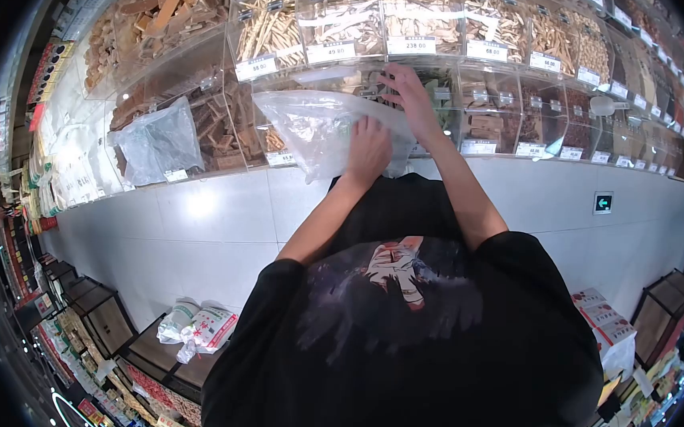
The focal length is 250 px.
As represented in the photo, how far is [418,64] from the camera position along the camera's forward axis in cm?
48.8

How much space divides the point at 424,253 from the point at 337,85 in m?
0.48

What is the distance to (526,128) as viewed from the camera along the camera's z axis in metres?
0.57

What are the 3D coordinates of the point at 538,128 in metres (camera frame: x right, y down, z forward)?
(0.630, -0.276, 0.575)

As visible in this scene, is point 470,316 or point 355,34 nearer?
point 470,316

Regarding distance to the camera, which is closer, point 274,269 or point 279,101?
point 274,269

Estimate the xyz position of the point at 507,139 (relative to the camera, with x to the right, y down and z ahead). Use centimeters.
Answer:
(48.2, -21.9, 58.1)

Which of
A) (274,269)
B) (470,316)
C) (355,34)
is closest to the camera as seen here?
(470,316)

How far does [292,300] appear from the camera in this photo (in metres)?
0.30

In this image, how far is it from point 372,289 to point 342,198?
221 mm

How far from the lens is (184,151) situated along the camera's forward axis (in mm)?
612

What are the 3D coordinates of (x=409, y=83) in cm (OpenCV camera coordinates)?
(10.1, -19.7, 32.6)

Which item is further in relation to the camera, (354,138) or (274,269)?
(354,138)

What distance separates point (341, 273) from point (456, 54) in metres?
0.50

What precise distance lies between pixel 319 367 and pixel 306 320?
0.07 m

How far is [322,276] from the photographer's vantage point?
325 mm

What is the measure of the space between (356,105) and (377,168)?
0.443 ft

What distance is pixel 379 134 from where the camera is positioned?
0.46 m

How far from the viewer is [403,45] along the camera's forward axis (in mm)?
408

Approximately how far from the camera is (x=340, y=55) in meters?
0.44

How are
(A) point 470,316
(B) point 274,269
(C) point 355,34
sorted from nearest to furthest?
(A) point 470,316 → (B) point 274,269 → (C) point 355,34

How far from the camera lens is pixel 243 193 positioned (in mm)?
1602

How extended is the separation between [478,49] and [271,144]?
560 mm
